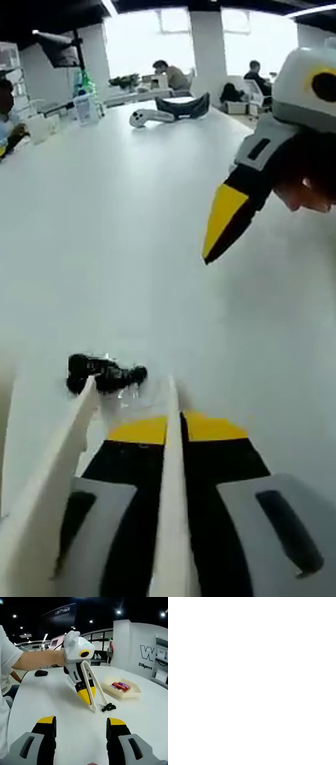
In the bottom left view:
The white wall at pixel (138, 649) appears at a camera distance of 180.2 cm.
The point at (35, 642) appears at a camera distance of 391.4 cm.
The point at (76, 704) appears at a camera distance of 21.8 cm.
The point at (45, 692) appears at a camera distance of 26.0 cm.
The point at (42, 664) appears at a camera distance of 26.1 cm.
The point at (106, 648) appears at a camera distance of 336.7 cm.
